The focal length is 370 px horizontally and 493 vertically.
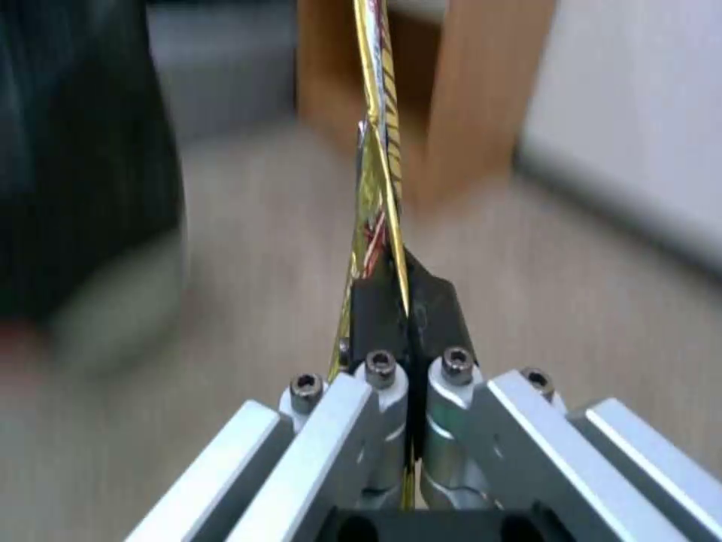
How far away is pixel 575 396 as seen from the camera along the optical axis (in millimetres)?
383

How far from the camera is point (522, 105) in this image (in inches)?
30.00

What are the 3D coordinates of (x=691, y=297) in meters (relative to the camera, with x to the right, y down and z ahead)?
(0.438, 0.026, 0.481)

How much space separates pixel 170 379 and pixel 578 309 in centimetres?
46.4

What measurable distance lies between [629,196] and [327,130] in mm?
532

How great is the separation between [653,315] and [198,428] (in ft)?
1.747

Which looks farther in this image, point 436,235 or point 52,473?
point 436,235

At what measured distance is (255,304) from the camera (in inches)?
16.05

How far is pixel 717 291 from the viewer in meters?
0.491

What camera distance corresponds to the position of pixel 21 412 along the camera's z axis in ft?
1.029

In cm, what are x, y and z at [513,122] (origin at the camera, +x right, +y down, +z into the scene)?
(31.2, -23.0, 74.9)

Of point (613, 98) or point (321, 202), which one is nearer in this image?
point (321, 202)

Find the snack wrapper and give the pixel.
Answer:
(377,165)

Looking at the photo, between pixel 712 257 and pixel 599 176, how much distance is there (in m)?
0.185

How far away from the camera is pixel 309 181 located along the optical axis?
0.560m

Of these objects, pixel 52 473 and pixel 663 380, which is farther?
pixel 663 380

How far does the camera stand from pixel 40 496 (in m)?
0.277

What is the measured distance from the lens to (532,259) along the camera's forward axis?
1.632 feet
